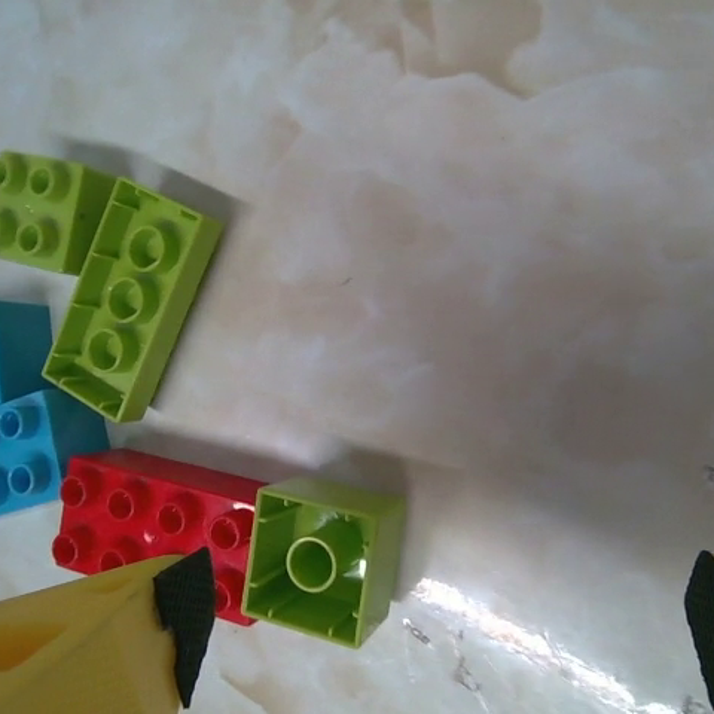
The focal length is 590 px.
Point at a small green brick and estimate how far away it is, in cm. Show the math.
Location: (29, 208)
Edge pixels: (29, 264), (54, 157)
Apparent size = √((54 - 29)² + (264 - 157)²) = 110 px
Real size ≈ 3.1 cm
Depth = focal length × real size / apparent size = 590 × 3.1 / 110 = 16.6 cm
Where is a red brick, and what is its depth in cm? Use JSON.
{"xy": [155, 521], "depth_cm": 15.1}
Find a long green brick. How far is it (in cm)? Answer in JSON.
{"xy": [130, 298], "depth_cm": 17.2}
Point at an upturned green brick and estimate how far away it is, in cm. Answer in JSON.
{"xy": [323, 558], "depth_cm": 14.7}
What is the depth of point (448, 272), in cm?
15.4
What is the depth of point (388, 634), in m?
0.155
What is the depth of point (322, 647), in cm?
16.0
